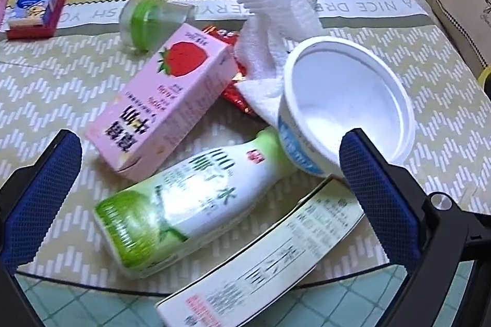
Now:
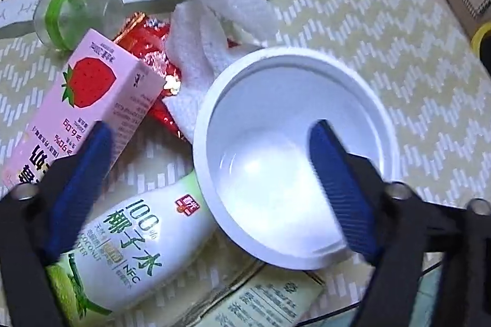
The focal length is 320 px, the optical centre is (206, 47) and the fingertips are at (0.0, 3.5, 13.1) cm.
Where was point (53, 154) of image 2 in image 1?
[146, 112]
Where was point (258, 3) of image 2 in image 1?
[313, 18]
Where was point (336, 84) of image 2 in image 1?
[372, 71]
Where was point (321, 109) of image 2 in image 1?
[360, 90]
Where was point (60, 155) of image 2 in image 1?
[153, 112]
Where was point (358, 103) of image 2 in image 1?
[387, 87]
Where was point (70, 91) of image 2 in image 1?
[166, 65]
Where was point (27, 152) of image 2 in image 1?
[118, 111]
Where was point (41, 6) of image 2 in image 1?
[127, 8]
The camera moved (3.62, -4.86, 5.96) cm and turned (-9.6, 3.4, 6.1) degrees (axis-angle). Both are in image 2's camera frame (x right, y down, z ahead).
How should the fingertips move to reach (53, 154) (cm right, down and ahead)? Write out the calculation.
Same point in image 1: (146, 112)
Lens distortion: too large to triangulate
Estimated depth ≈ 16.4 cm
Right of the camera ≈ -9.0 cm
Down from the camera ≈ 6.3 cm
From the fingertips = (right, down, depth) - fingertips = (-9.0, 6.3, 16.4) - (0.0, 3.5, 13.1) = (-9.0, 2.8, 3.3) cm
Is that point where the fingertips would close? no
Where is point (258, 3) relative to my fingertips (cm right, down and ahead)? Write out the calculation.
Same point in image 1: (313, 18)
Lens distortion: small
With the camera's turn undone = (313, 18) rotated by (9.6, -3.4, -6.1) degrees = (289, -47)
Shift in y = -47 - 3 = -50 px
Pixels from centre = -47 - 47 = -94 px
Depth = (focal length · move down - pixels from centre · move ahead) / shift = (320 · (-4.86) - (-94) · 5.96) / (-50) = (-1555.2 - (-560.24)) / (-50) = -994.96 / (-50) = 19.9 cm
Right of the camera = (x - centre x) · depth / focal length = (258 - 206) · 19.9 / 320 = 3.2 cm
Down from the camera = (y - centre y) · depth / focal length = (3 - 47) · 19.9 / 320 = -2.7 cm
From the fingertips = (right, down, depth) - fingertips = (3.2, -2.7, 19.9) - (0.0, 3.5, 13.1) = (3.2, -6.2, 6.8) cm
Is that point where the fingertips would close? no
